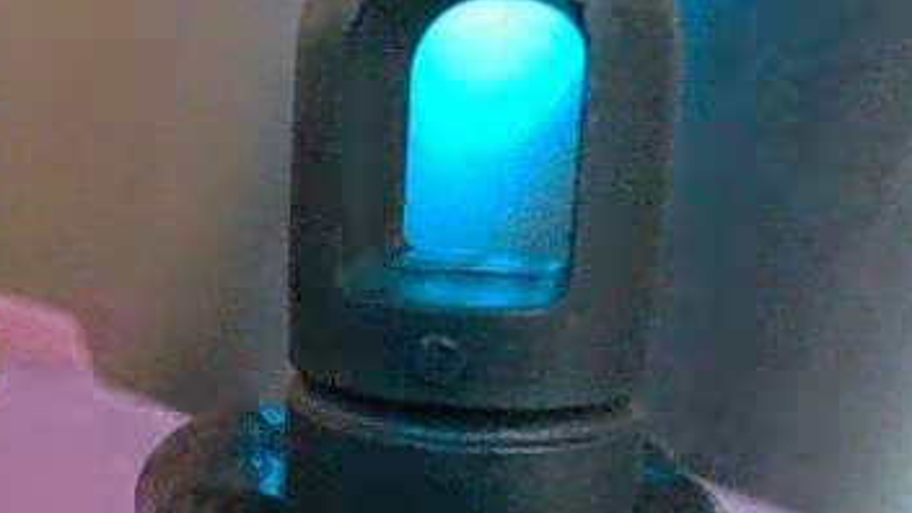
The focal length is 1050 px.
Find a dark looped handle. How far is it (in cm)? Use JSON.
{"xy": [389, 332], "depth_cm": 6.1}
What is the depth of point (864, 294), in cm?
25.7
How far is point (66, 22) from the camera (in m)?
0.31
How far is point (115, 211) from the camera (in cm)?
31.3
